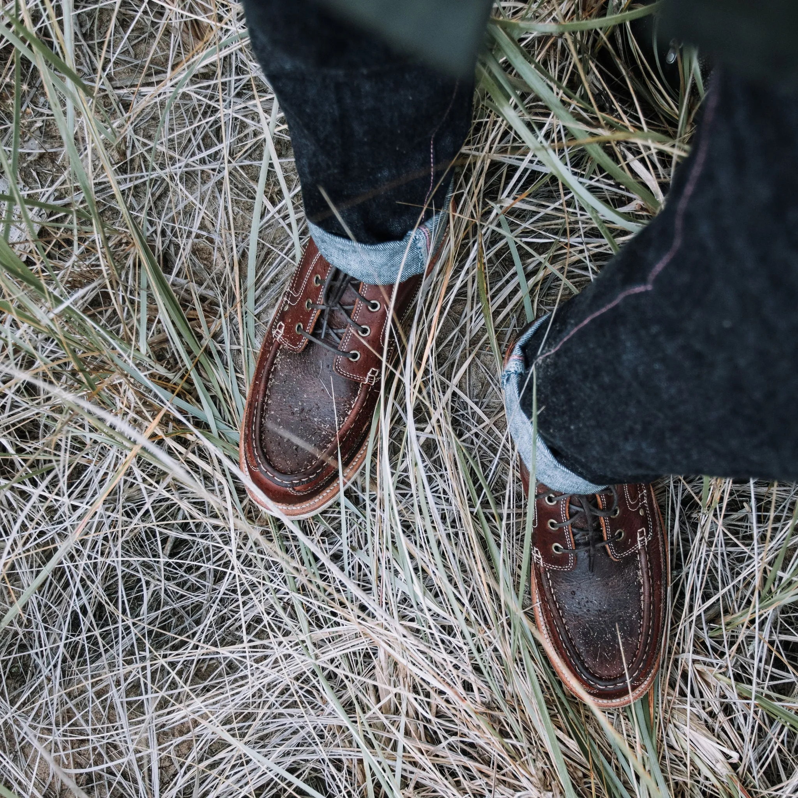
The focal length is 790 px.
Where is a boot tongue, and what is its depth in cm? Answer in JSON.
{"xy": [336, 312], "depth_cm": 65.6}
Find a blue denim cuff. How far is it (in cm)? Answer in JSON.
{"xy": [526, 430], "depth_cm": 58.1}
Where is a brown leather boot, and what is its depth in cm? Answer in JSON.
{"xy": [318, 385], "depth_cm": 66.4}
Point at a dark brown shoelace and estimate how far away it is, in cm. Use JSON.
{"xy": [338, 306], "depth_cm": 64.9}
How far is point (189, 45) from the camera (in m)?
0.706
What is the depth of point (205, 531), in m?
0.711
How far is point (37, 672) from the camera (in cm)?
71.9
